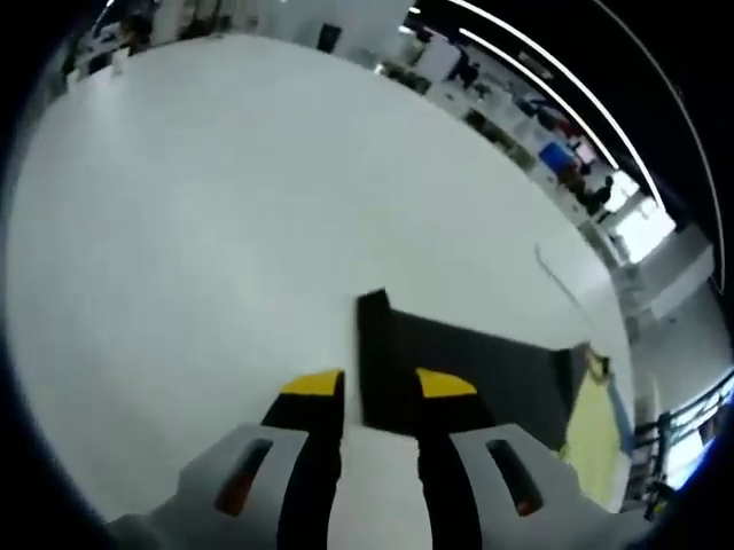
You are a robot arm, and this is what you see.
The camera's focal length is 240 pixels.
What's the z-distance of the dark grey sleeve located at (459, 366) from the camera? Tell me briefly. Answer: Close to 17.1 centimetres.
How far is the dark grey sleeve located at (459, 366) to the spot at pixel (190, 150)? Tell me briefly. Answer: Approximately 33.0 centimetres.
Which of the two, the spot at pixel (414, 197) or the spot at pixel (310, 265), is further from the camera? Tell me briefly. Answer: I'd go with the spot at pixel (414, 197).
which is nearer, the spot at pixel (524, 410) or the spot at pixel (499, 81)
Tell me briefly. Answer: That would be the spot at pixel (524, 410).
What distance separates the spot at pixel (190, 150) from the camera? Tell me briefly. Answer: The camera is 17.9 centimetres from the spot at pixel (190, 150).
the depth at the spot at pixel (176, 279)? Tell me briefly. Answer: Roughly 12.1 centimetres.
